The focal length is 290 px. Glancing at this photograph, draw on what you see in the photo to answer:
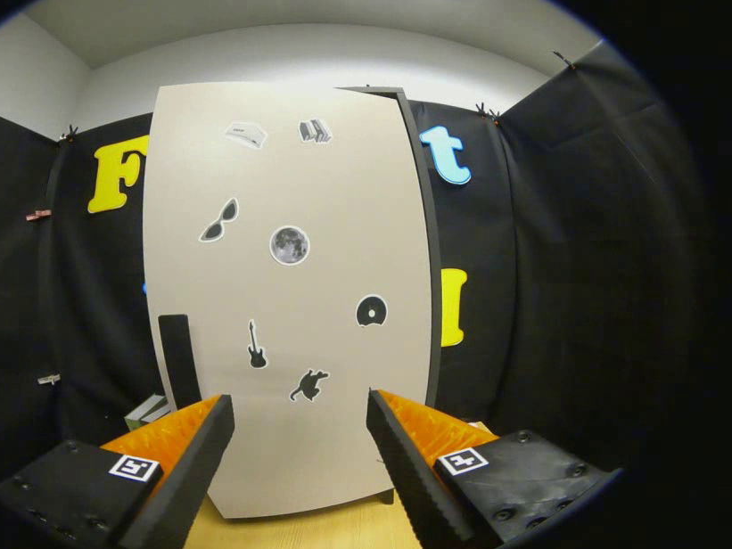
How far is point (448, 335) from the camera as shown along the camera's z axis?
3.492 ft

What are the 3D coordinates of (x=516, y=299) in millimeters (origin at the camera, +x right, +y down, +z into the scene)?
(658, 117, 1141)

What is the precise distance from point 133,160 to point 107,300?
569 mm

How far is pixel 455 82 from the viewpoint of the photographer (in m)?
1.122

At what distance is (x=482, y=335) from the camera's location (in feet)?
3.632

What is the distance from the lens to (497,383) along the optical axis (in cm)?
114.4

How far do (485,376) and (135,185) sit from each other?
158.8cm

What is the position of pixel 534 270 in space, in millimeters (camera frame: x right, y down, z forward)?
(700, -17, 1056)

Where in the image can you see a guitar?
(254, 350)

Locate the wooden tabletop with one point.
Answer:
(308, 546)

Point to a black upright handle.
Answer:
[177,360]

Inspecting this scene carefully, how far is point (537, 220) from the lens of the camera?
1027mm

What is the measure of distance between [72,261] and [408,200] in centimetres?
106.0

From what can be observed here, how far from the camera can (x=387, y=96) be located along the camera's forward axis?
0.411 meters

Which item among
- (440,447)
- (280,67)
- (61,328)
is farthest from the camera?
(280,67)

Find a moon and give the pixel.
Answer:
(288, 244)

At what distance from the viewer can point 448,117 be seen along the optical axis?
107.7 cm

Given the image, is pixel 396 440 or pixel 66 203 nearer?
pixel 396 440

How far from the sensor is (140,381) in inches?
27.14

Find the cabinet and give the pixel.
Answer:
[423, 234]

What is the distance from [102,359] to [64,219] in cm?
61.1

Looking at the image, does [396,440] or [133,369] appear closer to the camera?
[396,440]
